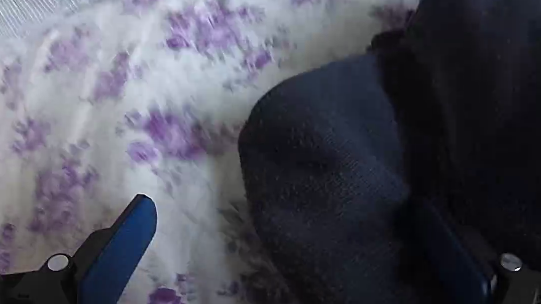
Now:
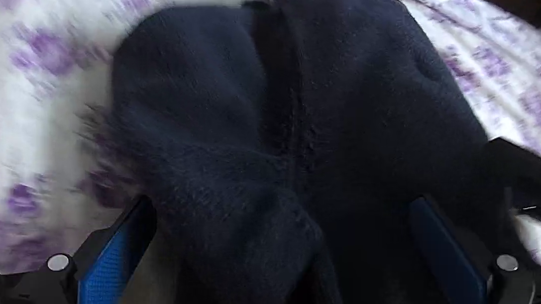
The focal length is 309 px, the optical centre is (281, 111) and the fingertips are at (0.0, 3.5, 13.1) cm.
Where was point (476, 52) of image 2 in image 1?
out of view
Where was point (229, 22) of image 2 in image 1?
[358, 79]
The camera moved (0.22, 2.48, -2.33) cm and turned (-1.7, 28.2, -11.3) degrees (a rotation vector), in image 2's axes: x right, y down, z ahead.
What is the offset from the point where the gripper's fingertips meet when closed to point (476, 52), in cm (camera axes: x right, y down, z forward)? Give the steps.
In image 1: out of view, so can't triangulate
Depth by eye ~ 27.2 cm
Right of the camera ~ 20.3 cm
Down from the camera ~ -6.2 cm
Offset = (right, down, depth) - fingertips = (20.3, -6.2, 27.2) - (0.0, 3.5, 13.1) = (20.3, -9.7, 14.1) cm
Is that point where the fingertips would close? no
